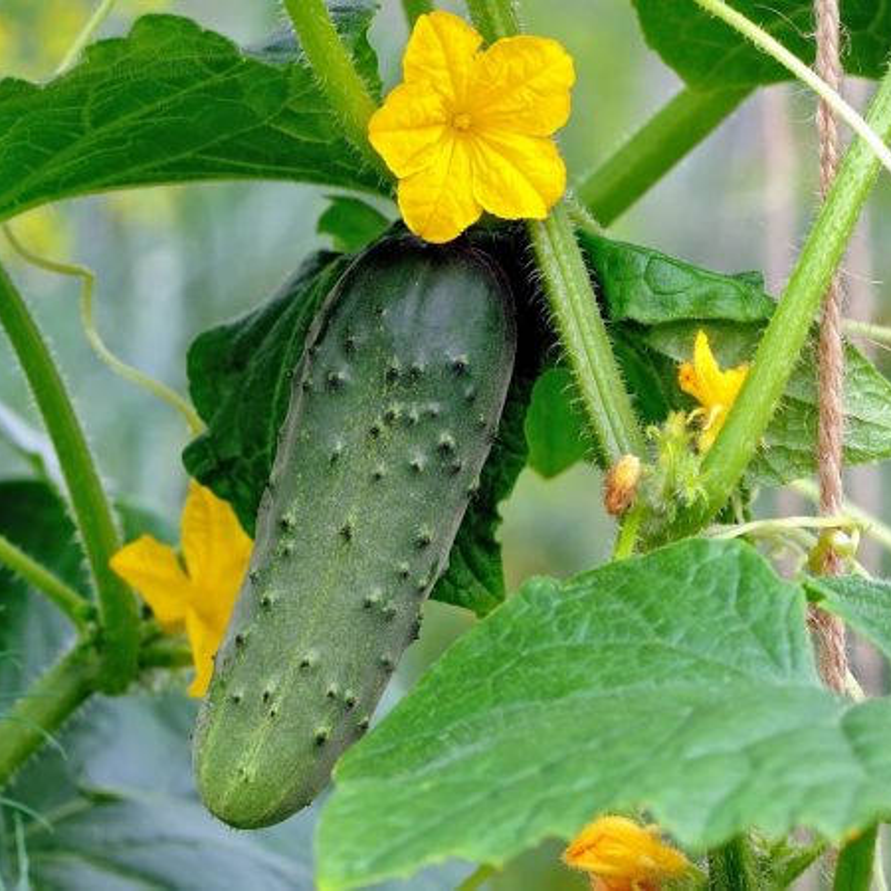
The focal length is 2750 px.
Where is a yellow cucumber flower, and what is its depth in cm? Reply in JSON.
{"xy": [474, 127], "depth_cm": 49.3}
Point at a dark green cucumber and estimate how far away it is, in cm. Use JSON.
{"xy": [353, 519], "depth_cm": 49.3}
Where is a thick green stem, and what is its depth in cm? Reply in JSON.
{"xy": [70, 460], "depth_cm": 59.3}
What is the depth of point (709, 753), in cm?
38.9
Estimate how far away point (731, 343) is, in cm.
50.4
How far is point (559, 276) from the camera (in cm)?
49.7
